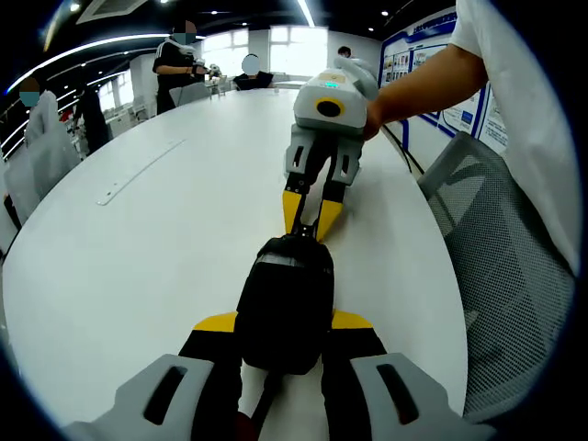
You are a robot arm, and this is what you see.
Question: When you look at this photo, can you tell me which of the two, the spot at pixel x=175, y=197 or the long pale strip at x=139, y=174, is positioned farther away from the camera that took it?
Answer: The long pale strip at x=139, y=174

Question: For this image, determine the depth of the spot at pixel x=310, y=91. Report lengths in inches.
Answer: Around 5.7 inches

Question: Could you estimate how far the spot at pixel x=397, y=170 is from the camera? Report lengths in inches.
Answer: Around 14.8 inches

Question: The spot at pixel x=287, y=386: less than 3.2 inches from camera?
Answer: No

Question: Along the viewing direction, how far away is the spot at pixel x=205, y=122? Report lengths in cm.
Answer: Around 59.7 centimeters

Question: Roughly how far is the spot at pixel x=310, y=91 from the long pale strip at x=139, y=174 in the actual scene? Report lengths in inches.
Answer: Around 15.7 inches

